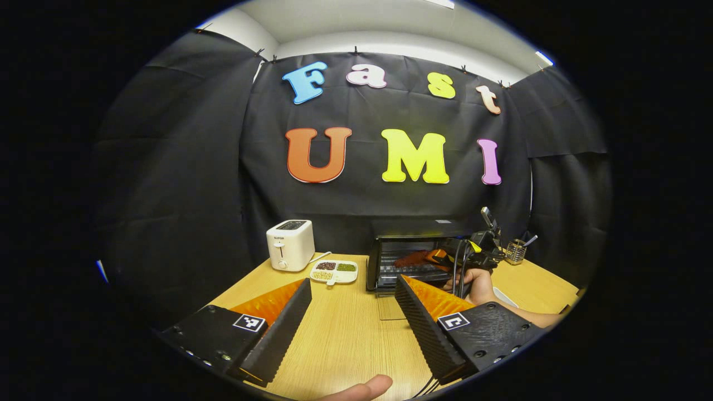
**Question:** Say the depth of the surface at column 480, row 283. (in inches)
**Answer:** 9.9

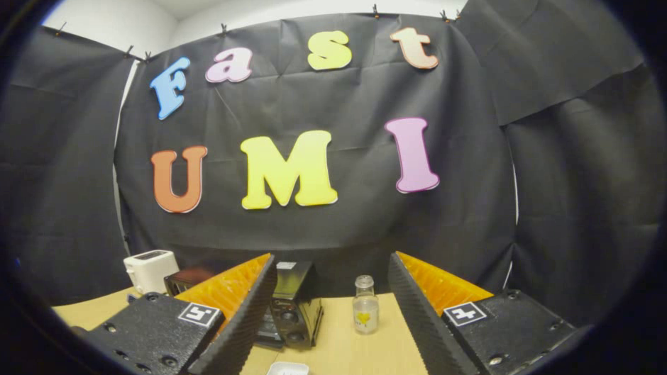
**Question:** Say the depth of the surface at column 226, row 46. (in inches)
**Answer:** 33.1

